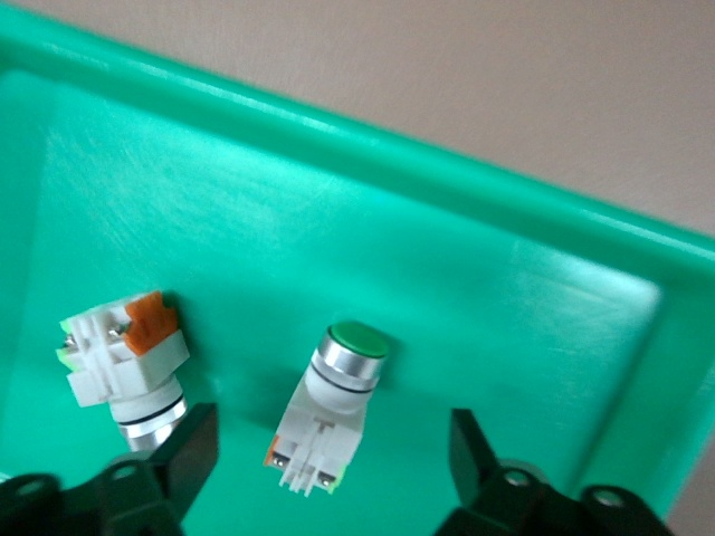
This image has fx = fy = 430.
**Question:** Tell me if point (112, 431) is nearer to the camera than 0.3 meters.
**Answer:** yes

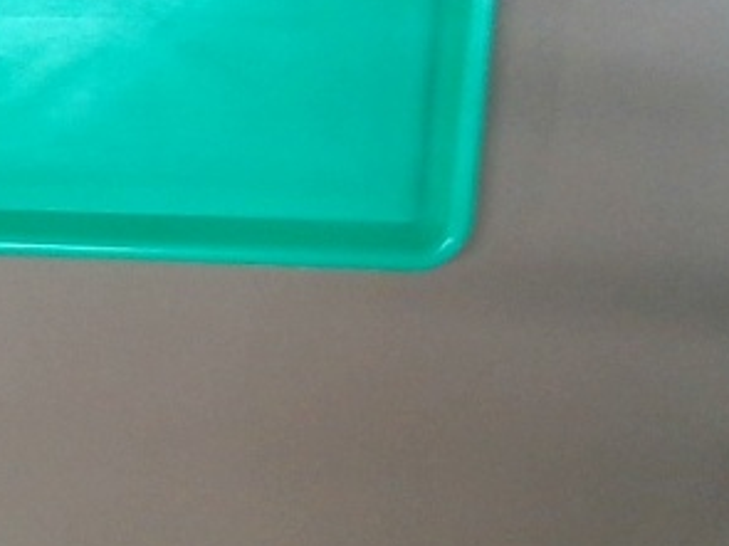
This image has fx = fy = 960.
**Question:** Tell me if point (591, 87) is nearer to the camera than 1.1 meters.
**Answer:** yes

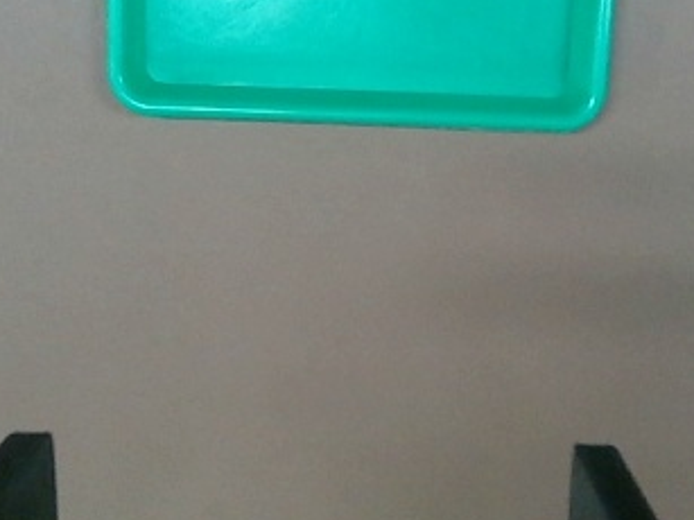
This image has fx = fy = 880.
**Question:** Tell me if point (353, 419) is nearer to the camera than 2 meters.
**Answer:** yes

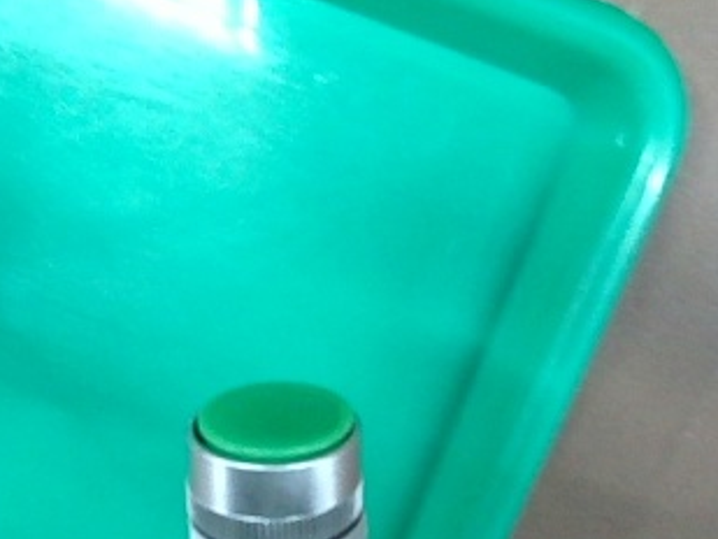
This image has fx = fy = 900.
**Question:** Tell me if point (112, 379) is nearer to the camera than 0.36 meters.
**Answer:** yes

